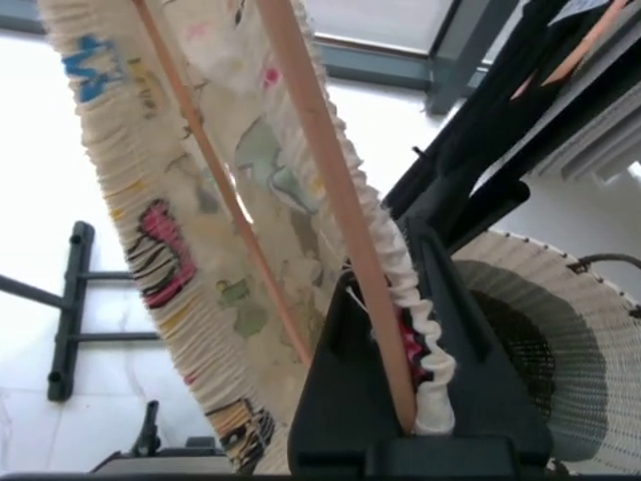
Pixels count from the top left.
Estimate the distance between the camera and the surface at column 31, row 430.
A. 58.0 inches
B. 39.9 inches
C. 27.5 inches
D. 18.9 inches
Answer:
B.
What depth does the camera see the surface at column 11, row 310 at?
A. 87.0 inches
B. 178.0 inches
C. 42.5 inches
Answer:
C.
What distance is the surface at column 624, row 139 from the camera at?
A. 43.7 inches
B. 64.0 inches
Answer:
A.
How far away does the surface at column 596, row 139 sit from the point where this was shot?
A. 45.2 inches
B. 31.0 inches
Answer:
A.
Which is farther from the spot the photo was taken from, the surface at column 524, row 269 or the surface at column 15, row 46?
A. the surface at column 524, row 269
B. the surface at column 15, row 46
Answer:
B.
